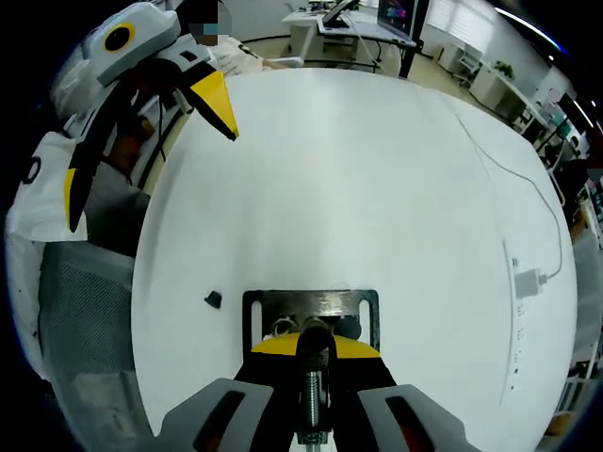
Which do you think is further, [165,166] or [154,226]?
[165,166]

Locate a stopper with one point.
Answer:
(316,340)

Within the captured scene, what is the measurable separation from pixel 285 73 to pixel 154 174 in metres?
1.258

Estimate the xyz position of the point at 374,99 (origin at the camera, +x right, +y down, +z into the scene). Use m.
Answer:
(0.126, -0.276, 0.307)

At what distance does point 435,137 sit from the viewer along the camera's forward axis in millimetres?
279

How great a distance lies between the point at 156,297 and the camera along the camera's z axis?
0.187 m

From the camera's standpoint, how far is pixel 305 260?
20.5 centimetres

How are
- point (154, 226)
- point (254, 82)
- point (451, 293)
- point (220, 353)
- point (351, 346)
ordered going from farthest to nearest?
point (254, 82) → point (154, 226) → point (451, 293) → point (220, 353) → point (351, 346)

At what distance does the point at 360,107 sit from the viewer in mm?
294

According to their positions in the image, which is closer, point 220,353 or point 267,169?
point 220,353

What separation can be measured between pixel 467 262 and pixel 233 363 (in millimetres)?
308

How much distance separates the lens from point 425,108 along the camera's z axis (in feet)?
1.018

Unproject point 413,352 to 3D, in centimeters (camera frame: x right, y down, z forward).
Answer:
(11.2, 12.3, 17.2)

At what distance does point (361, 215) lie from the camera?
0.730 ft

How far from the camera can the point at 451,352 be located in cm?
16.8

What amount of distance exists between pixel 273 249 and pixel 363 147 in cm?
18.9

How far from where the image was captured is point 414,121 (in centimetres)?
29.0

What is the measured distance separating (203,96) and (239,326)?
0.645 ft
